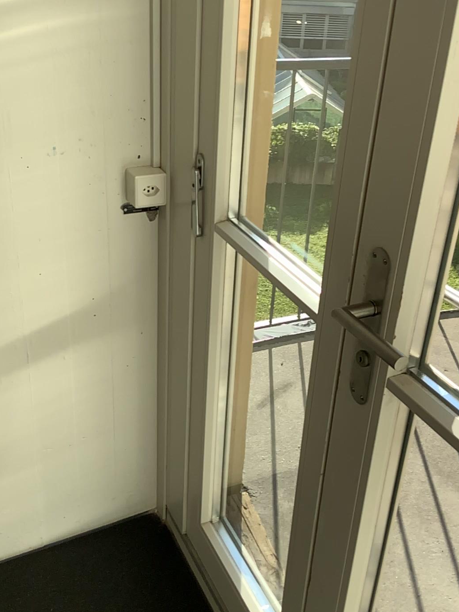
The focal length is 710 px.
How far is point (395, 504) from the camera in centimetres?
198

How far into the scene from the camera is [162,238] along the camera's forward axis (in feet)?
5.01

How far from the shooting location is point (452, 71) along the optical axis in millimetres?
748

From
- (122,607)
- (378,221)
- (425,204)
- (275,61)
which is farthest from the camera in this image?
(122,607)

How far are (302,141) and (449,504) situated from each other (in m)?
1.12

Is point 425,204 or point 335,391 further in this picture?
point 335,391

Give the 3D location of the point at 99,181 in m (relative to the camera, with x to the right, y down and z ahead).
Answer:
(-0.27, -0.26, 1.46)

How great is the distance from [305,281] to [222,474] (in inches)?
29.8

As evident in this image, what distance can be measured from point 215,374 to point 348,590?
531mm

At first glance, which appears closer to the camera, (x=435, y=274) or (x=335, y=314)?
(x=435, y=274)

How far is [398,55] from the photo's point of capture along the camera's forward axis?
30.6 inches

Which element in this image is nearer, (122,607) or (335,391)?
(335,391)

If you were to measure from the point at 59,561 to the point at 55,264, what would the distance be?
2.63 feet

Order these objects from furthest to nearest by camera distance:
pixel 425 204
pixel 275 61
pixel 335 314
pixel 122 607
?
pixel 122 607
pixel 275 61
pixel 335 314
pixel 425 204

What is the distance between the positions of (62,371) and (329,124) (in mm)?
842

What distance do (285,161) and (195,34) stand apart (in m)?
0.48

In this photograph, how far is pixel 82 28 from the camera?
1.30 m

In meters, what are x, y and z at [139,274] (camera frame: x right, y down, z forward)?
(-0.21, -0.07, 1.61)

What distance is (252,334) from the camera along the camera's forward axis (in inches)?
72.5

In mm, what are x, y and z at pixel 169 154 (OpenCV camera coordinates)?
(-122, -305, 1420)

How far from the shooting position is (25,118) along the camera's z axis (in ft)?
4.36

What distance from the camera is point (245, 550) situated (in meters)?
1.64

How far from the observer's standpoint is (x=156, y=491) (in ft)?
6.29
